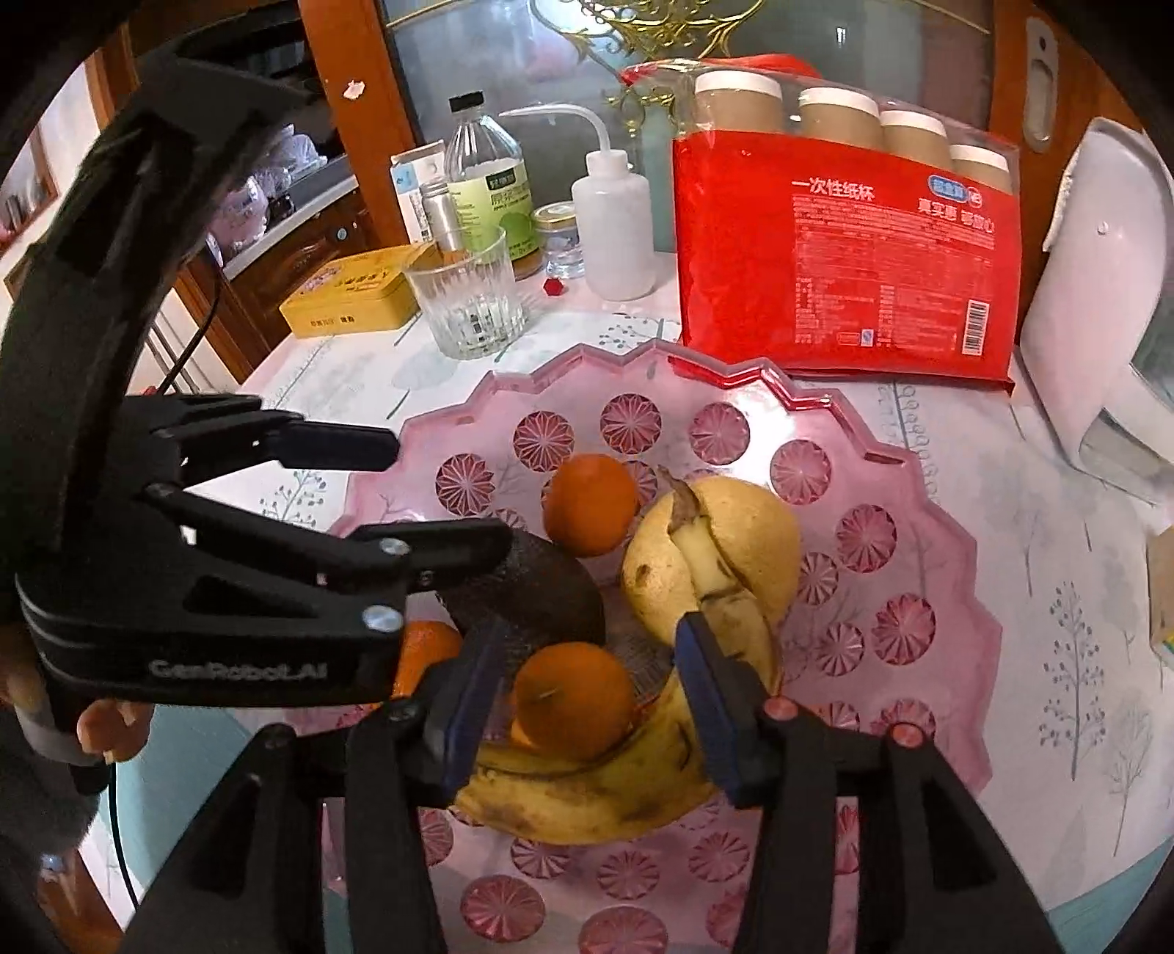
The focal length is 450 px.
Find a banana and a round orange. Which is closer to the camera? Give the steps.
Banana: at (650, 780), depth ≈ 11.4 cm
Round orange: at (593, 498), depth ≈ 18.0 cm
Compare the depths: 11.4 < 18.0
Closer: banana
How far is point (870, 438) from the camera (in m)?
0.163
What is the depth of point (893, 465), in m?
0.156
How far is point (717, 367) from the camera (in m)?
0.195
